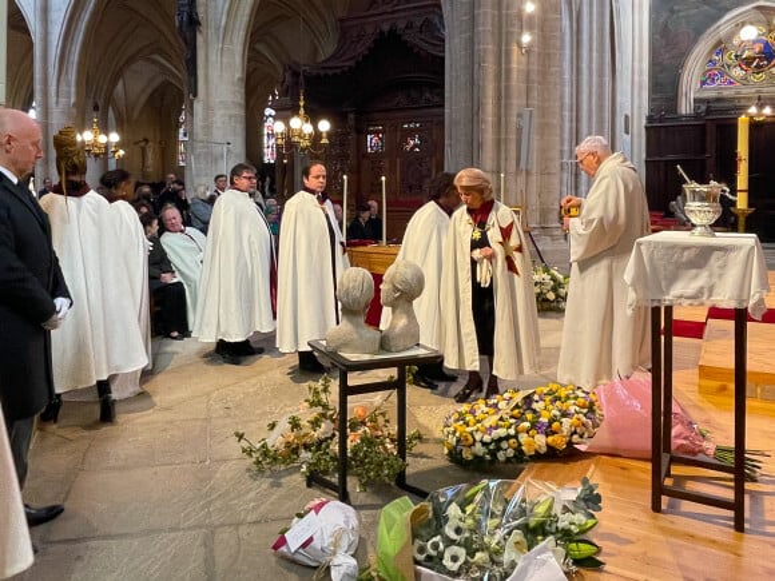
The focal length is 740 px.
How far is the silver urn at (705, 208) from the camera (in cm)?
318.2
